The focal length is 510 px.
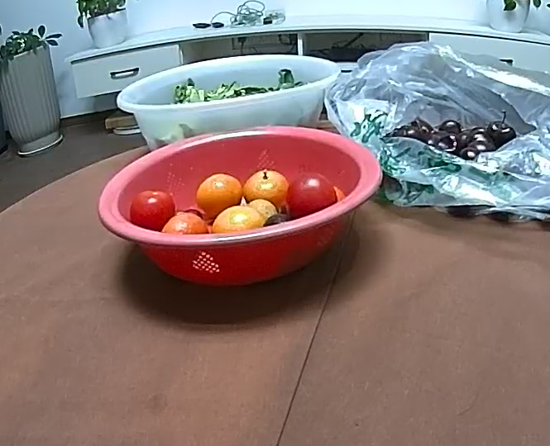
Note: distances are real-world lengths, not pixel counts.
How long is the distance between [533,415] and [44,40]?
2.49 m

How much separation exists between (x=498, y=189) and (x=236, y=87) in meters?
0.31

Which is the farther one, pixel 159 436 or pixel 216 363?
pixel 216 363

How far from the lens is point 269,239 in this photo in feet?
0.93

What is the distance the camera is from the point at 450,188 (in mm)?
356

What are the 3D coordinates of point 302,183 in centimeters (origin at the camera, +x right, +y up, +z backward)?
(1.9, 2.8, -35.5)

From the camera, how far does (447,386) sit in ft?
0.79

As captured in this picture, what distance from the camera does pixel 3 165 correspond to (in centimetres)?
219.4

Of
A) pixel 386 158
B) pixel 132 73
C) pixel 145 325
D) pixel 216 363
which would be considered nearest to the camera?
pixel 216 363

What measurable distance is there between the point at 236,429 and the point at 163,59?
2.08m

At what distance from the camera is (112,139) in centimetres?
219.9

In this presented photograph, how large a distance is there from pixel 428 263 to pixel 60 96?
247.8cm

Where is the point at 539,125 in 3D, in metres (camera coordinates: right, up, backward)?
(0.229, 0.098, -0.406)

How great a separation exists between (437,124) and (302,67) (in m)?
0.20

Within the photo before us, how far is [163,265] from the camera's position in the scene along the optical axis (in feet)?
1.07

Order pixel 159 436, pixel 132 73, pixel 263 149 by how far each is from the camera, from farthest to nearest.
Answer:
pixel 132 73 → pixel 263 149 → pixel 159 436

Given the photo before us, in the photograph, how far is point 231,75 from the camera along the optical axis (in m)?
0.63

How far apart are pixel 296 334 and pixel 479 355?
106mm

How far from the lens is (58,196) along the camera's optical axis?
1.634 ft

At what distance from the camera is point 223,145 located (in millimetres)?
441

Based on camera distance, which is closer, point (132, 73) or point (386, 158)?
point (386, 158)

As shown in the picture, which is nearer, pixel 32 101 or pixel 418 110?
pixel 418 110

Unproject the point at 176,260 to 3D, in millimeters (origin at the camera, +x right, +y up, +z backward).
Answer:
(-61, -22, -309)
